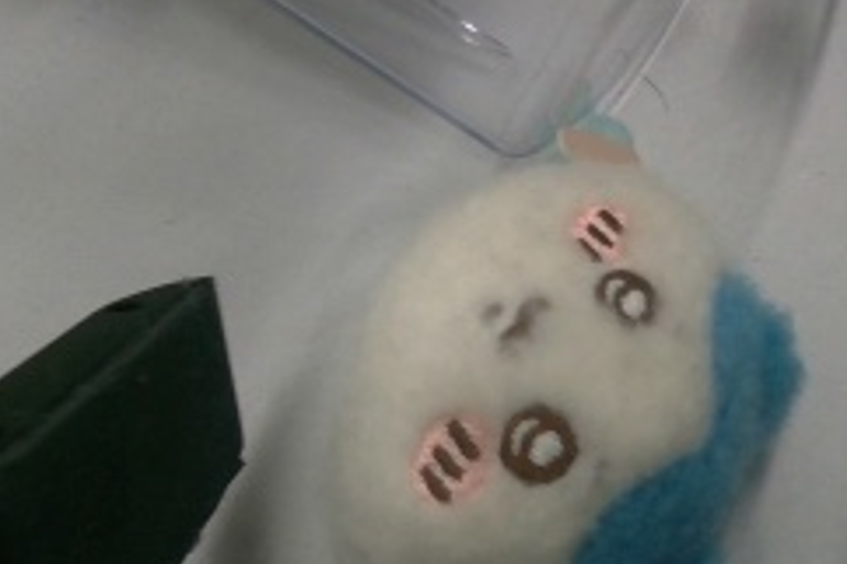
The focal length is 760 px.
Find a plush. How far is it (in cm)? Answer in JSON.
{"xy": [572, 390], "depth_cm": 8.2}
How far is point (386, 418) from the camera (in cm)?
8.1
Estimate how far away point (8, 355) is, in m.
0.110
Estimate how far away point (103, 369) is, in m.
0.066
